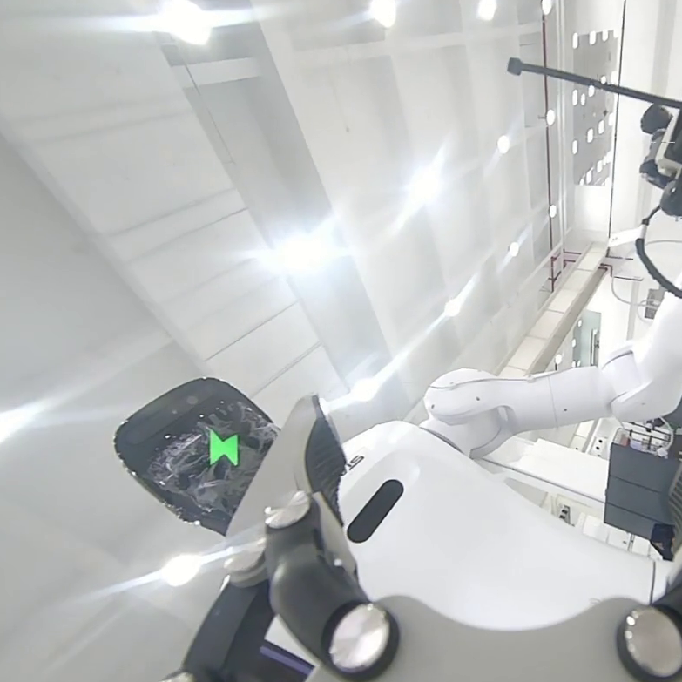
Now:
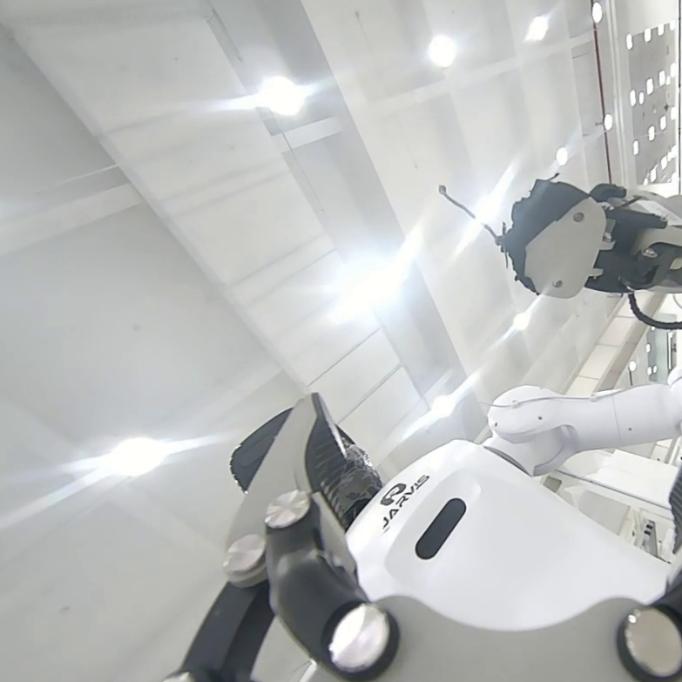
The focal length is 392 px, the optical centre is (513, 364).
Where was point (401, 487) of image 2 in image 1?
hidden
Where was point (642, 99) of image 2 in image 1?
[583, 100]
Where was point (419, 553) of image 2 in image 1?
[351, 536]
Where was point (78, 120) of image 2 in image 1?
out of view
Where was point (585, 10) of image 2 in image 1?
out of view
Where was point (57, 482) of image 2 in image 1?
out of view
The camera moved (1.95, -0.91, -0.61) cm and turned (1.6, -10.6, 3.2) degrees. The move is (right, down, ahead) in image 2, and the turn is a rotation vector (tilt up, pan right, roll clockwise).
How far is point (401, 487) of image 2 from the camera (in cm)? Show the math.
In image 1: hidden, so can't triangulate
Estimated depth: about 44.9 cm
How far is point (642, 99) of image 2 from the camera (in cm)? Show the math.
In image 1: (583, 100)
Lens distortion: small
Without the rotation = (583, 100) rotated by (-1.6, 10.6, -3.2) degrees = (644, 98)
Disparity in x = 644 - 642 = 2 px, too small to triangulate
Estimated depth: about 639.8 cm
